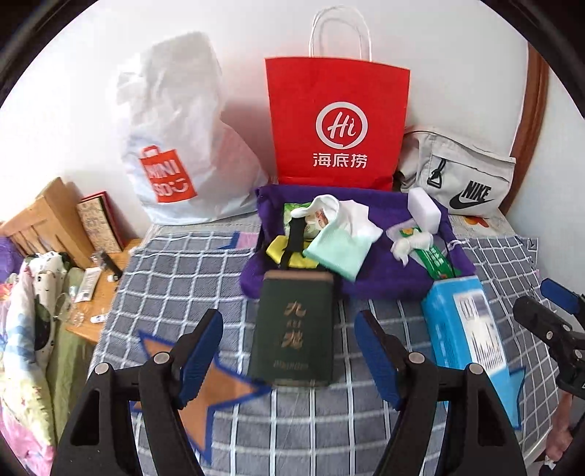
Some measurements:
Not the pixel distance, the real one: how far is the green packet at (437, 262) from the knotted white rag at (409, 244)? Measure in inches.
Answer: 2.3 inches
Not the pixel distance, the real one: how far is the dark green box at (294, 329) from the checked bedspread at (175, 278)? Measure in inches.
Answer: 8.6 inches
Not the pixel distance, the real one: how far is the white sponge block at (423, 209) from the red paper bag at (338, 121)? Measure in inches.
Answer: 7.8 inches
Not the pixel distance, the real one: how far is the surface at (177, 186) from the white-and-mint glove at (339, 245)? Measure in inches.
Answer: 9.9 inches
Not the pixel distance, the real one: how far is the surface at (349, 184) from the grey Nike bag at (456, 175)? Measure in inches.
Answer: 9.0 inches
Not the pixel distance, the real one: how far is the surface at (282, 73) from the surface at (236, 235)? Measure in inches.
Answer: 10.8 inches
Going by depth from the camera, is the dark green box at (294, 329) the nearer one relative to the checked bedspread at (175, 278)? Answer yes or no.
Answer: Yes
